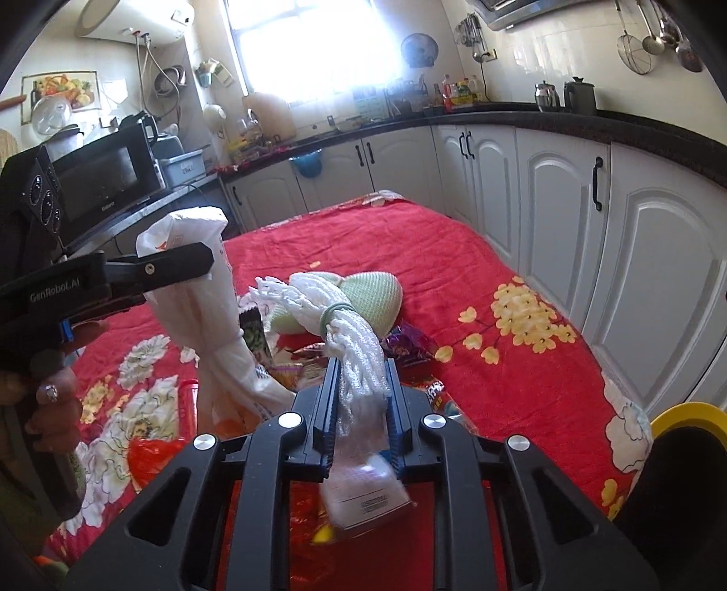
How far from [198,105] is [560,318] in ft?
6.97

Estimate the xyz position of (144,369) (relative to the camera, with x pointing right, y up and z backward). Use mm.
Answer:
(-296, -96, -287)

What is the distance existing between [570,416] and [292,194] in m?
1.61

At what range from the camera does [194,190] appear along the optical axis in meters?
1.14

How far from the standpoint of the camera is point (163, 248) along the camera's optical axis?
117 millimetres

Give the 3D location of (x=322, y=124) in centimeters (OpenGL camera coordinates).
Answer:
(-28.4, 127.1, -174.3)

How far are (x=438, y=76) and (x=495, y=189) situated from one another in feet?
4.34

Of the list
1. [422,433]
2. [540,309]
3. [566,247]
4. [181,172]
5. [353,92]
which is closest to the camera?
[422,433]

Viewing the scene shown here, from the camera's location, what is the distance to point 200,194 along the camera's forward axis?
4.143ft

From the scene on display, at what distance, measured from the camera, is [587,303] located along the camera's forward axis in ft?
1.88

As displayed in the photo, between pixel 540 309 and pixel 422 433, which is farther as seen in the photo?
pixel 540 309

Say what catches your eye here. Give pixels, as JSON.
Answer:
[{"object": "yellow-rimmed bin", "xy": [689, 416]}]

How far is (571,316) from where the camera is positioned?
25.97 inches

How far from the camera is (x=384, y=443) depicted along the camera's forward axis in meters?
0.11

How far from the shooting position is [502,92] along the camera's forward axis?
1.21 meters

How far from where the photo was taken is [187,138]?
137.2 centimetres

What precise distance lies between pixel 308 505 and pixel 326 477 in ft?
0.26

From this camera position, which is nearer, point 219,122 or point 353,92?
point 219,122
